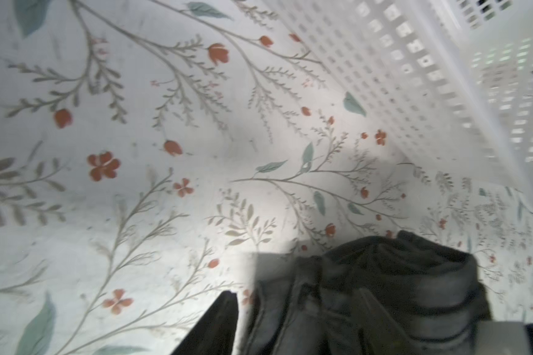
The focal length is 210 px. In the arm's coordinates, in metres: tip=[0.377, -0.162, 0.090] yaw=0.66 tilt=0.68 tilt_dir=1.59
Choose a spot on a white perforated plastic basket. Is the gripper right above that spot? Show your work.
White perforated plastic basket: pixel (450, 49)
Going straight down, the gripper lands at: (250, 257)
Offset right in the picture ≈ 0.073 m
Offset up in the picture ≈ 0.115 m
Picture right, in the arm's axes = (cos(yaw), sin(yaw)) = (cos(0.66), sin(0.66)) = (0.790, 0.613)
Picture up, in the arm's axes = (-sin(yaw), cos(yaw)) = (-0.613, 0.790)
Move = offset right * picture right + offset up * picture up = 0.073 * (0.790, 0.613) + 0.115 * (-0.613, 0.790) = (-0.013, 0.136) m
New position = tip + move = (0.377, -0.162) + (-0.013, 0.136) = (0.364, -0.026) m
Length of the move = sqrt((-0.013)^2 + 0.136^2) = 0.137 m
Lined up (within 0.02 m)? 0.137 >= 0.02, so no
